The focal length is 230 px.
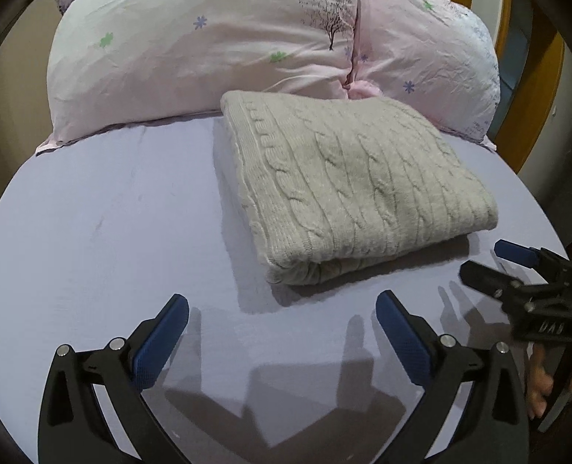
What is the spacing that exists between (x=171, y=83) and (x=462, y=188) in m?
0.35

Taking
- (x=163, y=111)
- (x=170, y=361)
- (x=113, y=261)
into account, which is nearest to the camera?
(x=170, y=361)

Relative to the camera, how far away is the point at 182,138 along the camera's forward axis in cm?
22.9

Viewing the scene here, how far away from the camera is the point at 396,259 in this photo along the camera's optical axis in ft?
0.51

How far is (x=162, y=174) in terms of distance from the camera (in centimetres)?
18.8

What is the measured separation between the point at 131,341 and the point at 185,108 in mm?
303

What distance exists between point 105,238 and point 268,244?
137mm

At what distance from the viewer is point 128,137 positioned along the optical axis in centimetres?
23.0

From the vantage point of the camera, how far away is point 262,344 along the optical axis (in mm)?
111

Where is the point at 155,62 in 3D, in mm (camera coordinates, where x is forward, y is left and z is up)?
(192, 166, 218)

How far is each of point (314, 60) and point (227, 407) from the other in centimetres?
38.6

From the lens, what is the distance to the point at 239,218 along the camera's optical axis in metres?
0.16

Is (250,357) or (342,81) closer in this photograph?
(250,357)

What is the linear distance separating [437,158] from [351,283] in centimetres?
13.4

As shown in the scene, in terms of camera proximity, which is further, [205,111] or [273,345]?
[205,111]

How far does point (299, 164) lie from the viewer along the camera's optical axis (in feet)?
0.42

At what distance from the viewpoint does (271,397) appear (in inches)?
3.64

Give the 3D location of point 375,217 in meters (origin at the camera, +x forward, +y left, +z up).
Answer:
(0.127, -0.053, 0.009)

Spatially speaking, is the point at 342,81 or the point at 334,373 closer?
the point at 334,373

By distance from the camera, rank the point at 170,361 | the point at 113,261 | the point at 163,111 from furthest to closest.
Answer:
the point at 163,111, the point at 113,261, the point at 170,361

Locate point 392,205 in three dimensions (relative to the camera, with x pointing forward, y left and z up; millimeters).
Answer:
(132, -68, 17)

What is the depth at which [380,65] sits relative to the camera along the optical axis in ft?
0.96

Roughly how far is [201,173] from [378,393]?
216 mm
